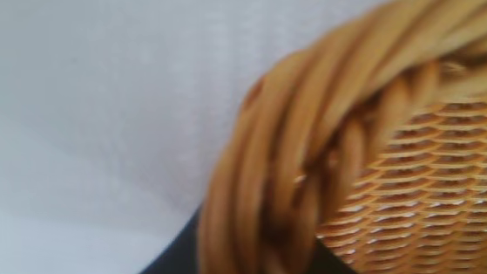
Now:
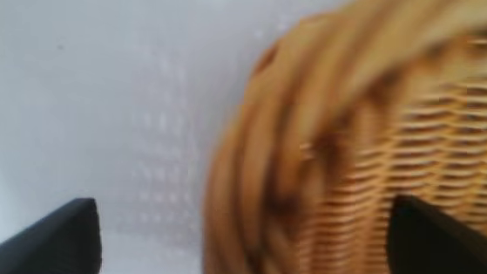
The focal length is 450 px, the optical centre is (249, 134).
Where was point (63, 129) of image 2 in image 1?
[57, 118]
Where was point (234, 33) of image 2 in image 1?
[204, 53]
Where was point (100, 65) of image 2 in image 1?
[95, 68]
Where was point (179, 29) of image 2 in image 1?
[162, 45]
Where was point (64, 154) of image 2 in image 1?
[55, 139]
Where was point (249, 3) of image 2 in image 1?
[217, 32]
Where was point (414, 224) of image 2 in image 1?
on the gripper
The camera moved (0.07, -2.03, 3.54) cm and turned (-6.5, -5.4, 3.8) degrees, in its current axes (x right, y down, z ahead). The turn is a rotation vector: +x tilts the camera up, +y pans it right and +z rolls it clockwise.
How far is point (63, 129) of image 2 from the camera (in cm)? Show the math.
Same point in image 1: (57, 118)
Lens distortion: small
Without the rotation = (57, 118) rotated by (6.5, 5.4, -3.8) degrees = (102, 79)
Shift in y = 79 - 129 = -50 px
Pixels from centre = 79 - 134 = -55 px
Depth = (focal length × move down - pixels from centre × move ahead) / shift = (450 × (-2.03) - (-55) × 3.54) / (-50) = (-913.5 - (-194.7)) / (-50) = -718.8 / (-50) = 14.4 cm
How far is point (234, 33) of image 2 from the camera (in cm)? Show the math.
Same point in image 1: (204, 53)
Lens distortion: small
Without the rotation = (204, 53) rotated by (6.5, 5.4, -3.8) degrees = (239, 1)
Shift in y = 1 - 33 = -32 px
Pixels from centre = 1 - 134 = -133 px
Depth = (focal length × move down - pixels from centre × move ahead) / shift = (450 × (-2.03) - (-133) × 3.54) / (-32) = (-913.5 - (-470.82)) / (-32) = -442.68 / (-32) = 13.8 cm
